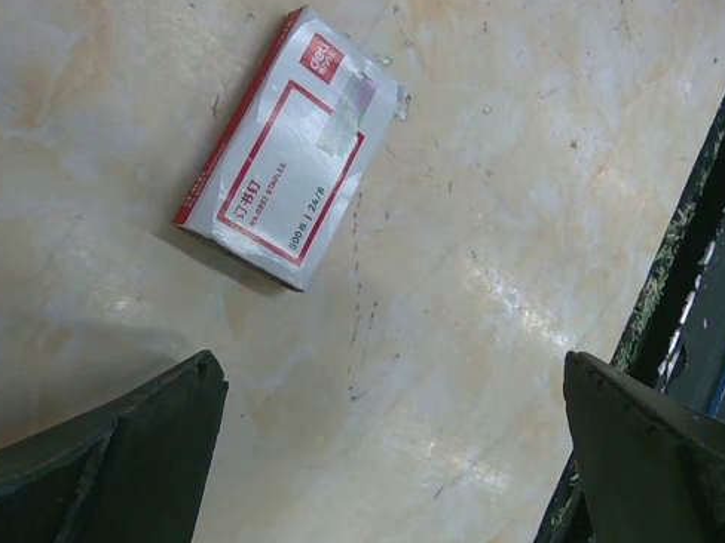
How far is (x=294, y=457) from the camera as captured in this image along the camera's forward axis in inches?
7.15

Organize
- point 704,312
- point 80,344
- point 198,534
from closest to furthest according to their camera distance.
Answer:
point 80,344 < point 198,534 < point 704,312

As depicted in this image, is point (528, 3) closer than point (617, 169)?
Yes

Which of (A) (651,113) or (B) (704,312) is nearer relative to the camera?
(A) (651,113)

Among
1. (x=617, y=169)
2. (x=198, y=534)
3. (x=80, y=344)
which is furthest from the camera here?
(x=617, y=169)

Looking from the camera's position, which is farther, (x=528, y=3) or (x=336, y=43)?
(x=528, y=3)

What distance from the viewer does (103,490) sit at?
0.090 meters

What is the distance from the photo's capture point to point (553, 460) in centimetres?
25.4

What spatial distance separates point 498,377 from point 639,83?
0.150m

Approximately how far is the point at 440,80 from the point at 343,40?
0.047m

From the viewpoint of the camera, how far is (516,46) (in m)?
0.216

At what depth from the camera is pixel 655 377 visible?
294 millimetres

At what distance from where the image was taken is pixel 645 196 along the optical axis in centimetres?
27.2

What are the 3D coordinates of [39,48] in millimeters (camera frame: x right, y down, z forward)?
(-73, -50, 136)

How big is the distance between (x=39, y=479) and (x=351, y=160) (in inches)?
4.57

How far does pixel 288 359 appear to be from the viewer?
0.582 feet

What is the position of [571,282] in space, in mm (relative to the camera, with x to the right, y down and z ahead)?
(91, 5, 248)

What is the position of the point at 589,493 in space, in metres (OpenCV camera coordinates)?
(0.051, 0.050, 0.126)

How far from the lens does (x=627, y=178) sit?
26.3 cm

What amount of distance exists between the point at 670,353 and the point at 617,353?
0.044 meters

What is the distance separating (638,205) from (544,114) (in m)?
0.078

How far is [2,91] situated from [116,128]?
24 mm

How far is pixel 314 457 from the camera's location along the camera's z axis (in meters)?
0.185
